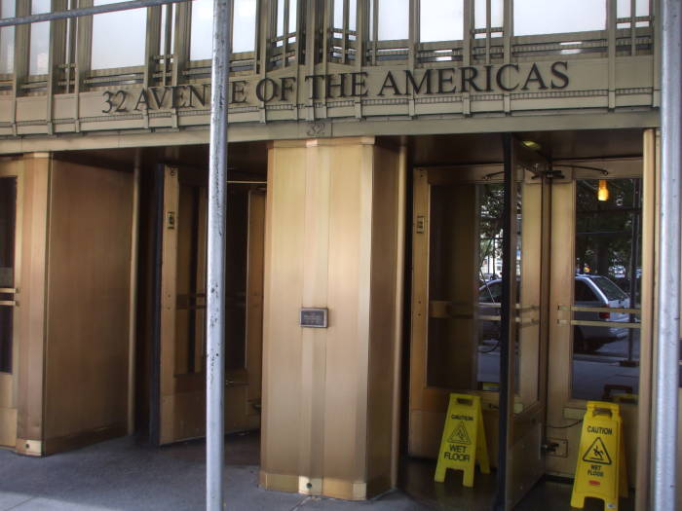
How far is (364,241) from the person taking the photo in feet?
17.6

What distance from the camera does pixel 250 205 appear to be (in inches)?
294

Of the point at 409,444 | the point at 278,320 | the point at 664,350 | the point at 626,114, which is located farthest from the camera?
the point at 409,444

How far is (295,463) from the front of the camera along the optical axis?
550 centimetres

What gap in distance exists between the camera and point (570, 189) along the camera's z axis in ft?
19.8

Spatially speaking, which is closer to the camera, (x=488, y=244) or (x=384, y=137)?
(x=384, y=137)

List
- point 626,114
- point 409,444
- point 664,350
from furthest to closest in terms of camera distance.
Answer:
1. point 409,444
2. point 626,114
3. point 664,350

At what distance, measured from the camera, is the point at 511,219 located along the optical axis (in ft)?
16.7

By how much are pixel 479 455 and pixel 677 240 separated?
12.3 ft

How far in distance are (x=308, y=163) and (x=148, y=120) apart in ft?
4.73

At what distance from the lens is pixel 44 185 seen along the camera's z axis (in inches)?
254

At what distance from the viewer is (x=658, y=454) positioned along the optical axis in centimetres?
284

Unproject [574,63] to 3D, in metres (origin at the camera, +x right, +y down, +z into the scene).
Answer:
(1.56, -1.28, 4.77)

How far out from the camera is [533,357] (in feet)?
19.6

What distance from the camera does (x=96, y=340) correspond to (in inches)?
273

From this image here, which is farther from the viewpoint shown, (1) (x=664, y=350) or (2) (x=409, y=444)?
(2) (x=409, y=444)

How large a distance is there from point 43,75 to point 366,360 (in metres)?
3.96

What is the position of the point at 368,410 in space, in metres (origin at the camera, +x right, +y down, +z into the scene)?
(0.21, 1.16, 5.36)

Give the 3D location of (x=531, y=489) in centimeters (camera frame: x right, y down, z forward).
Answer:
(155, 190, 582)

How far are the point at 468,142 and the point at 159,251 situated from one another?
123 inches

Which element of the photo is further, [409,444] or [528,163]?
[409,444]

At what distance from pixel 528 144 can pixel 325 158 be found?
1.55 meters

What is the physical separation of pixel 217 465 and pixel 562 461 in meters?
3.60
